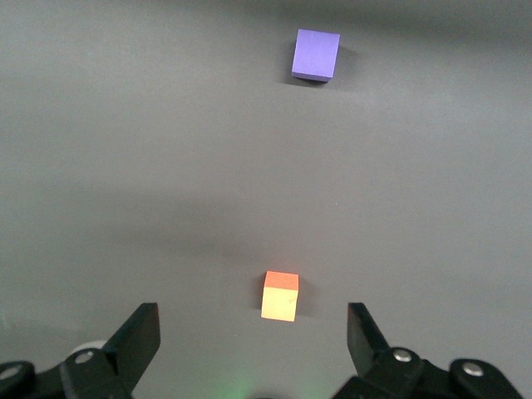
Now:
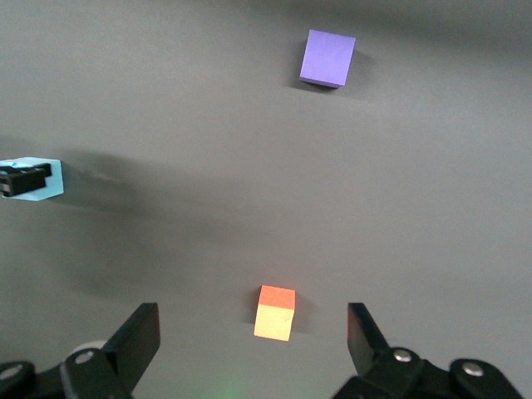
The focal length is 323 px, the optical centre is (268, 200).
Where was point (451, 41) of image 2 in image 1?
[428, 34]
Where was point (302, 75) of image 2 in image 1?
[293, 70]
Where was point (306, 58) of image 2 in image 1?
[296, 55]
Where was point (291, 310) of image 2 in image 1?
[295, 291]
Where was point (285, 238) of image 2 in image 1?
[286, 225]
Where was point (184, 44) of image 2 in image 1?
[185, 49]
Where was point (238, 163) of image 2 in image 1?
[239, 156]
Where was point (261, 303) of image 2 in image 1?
[266, 286]
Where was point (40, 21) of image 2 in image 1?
[55, 36]
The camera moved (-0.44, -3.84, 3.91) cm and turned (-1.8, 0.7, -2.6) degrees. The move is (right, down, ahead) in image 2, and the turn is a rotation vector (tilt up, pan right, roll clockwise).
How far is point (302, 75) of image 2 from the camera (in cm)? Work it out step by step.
Same point in image 1: (293, 70)
Lens distortion: small
Without the rotation = (293, 70) rotated by (1.8, -0.7, 2.6) degrees = (296, 59)
Shift in y = 59 - 75 = -16 px
Pixels from centre = 59 - 200 = -141 px
Depth = (focal length * move down - pixels from centre * move ahead) / shift = (323 * (-3.84) - (-141) * 3.91) / (-16) = (-1240.32 - (-551.31)) / (-16) = -689.01 / (-16) = 43.1 cm
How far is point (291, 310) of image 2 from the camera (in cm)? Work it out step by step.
Same point in image 1: (295, 291)
Lens distortion: small
Without the rotation = (295, 291) rotated by (1.8, -0.7, 2.6) degrees = (287, 281)
Shift in y = 281 - 310 = -29 px
Pixels from centre = 281 - 200 = 81 px
Depth = (focal length * move down - pixels from centre * move ahead) / shift = (323 * (-3.84) - 81 * 3.91) / (-29) = (-1240.32 - 316.71) / (-29) = -1557.03 / (-29) = 53.7 cm
